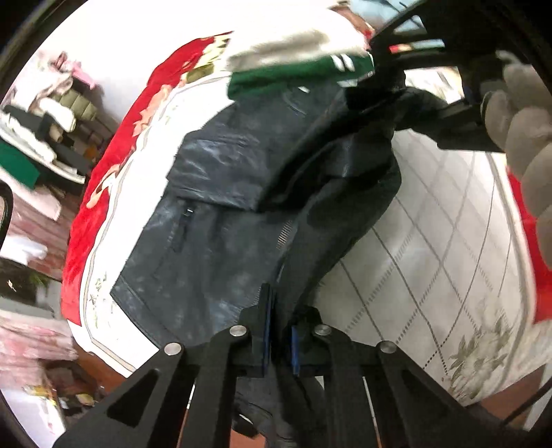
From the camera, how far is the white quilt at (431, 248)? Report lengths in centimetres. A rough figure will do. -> Its depth is about 21 cm.
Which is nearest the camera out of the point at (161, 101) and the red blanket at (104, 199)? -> The red blanket at (104, 199) sits closer.
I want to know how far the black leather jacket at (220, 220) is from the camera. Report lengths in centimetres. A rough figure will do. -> Close to 28 cm.
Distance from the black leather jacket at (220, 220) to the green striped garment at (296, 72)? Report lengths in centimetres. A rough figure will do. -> 33 cm
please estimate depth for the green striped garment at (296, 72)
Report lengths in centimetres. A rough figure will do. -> The depth is 33 cm.
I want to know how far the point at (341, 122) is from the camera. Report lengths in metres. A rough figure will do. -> About 0.09 m.
